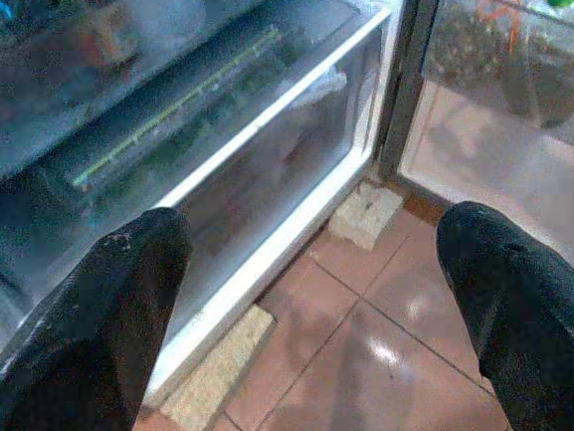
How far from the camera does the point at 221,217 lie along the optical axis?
47.0cm

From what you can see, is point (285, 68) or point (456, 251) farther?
point (285, 68)

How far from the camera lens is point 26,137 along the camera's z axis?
1.164 ft

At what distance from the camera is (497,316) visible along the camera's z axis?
75 mm

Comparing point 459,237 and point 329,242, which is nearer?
point 459,237

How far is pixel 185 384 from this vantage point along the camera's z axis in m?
0.605

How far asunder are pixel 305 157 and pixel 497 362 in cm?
52.3

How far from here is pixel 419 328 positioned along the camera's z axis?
0.710 meters

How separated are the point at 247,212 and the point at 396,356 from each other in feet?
1.236

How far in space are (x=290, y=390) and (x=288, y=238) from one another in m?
0.249

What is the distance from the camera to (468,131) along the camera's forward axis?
535 millimetres

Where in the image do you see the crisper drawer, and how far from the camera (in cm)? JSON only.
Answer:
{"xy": [217, 150], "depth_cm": 39.9}

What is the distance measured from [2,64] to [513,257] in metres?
0.368

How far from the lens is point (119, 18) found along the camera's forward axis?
0.362m

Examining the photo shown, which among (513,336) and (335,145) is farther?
(335,145)

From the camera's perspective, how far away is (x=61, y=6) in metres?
0.315

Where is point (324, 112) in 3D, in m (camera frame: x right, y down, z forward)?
(0.050, -0.134, 0.526)

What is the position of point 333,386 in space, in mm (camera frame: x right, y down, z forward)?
(77, 283, 666)
